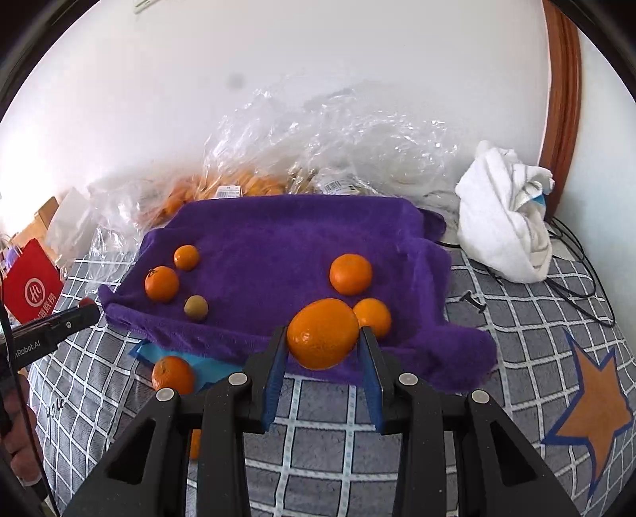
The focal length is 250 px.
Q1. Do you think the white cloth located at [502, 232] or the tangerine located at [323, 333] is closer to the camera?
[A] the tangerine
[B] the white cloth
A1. A

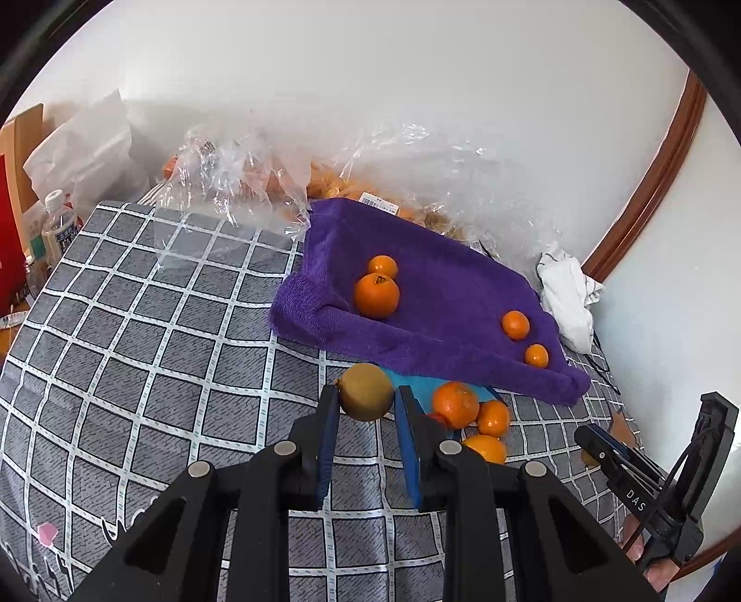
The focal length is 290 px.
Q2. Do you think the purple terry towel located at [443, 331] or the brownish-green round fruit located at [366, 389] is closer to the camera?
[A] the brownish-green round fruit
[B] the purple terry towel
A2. A

